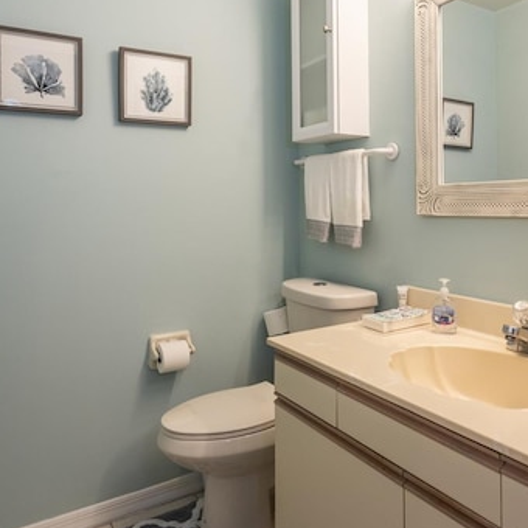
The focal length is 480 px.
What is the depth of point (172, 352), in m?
1.848
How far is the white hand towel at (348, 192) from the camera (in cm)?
176.8
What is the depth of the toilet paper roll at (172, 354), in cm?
180.6
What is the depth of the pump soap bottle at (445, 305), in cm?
141.1
